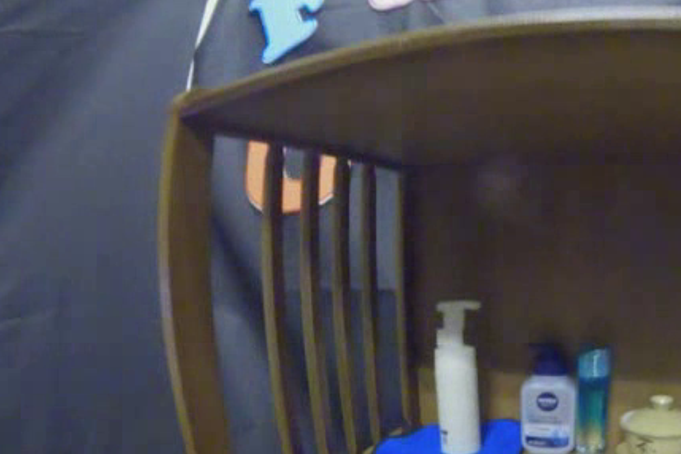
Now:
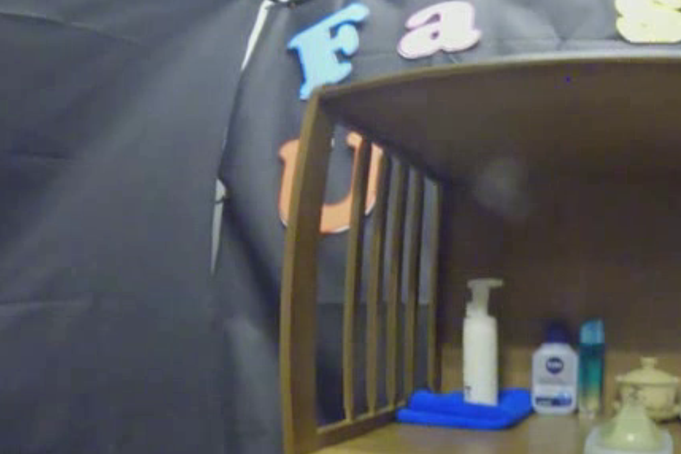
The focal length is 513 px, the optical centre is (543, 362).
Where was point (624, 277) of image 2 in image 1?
[635, 290]
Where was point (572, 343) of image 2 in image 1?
[568, 376]
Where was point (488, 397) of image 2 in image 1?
[468, 445]
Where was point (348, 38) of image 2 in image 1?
out of view
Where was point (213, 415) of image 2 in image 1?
hidden
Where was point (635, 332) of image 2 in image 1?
[646, 359]
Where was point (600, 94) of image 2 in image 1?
[591, 72]
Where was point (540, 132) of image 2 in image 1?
[511, 119]
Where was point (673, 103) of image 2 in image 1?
out of view
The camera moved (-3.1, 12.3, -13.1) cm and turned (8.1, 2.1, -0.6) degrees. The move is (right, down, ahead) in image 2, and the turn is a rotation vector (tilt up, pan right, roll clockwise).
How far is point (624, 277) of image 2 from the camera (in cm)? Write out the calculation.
Same point in image 1: (635, 290)
Lens distortion: too large to triangulate
Estimated depth: about 68.1 cm
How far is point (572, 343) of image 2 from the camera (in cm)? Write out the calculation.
Same point in image 1: (568, 376)
Lens distortion: small
With the camera's turn undone = (568, 376) rotated by (-8.1, -2.1, 0.6) degrees = (549, 449)
Disparity in y = 449 - 343 = 106 px
Pixels from centre = 449 - 362 = 87 px
Depth = (focal length * move down - pixels from centre * move ahead) / disparity = (513 * 12.3 - 87 * (-13.1)) / 106 = (6309.9 - (-1139.7)) / 106 = 7449.6 / 106 = 70.3 cm
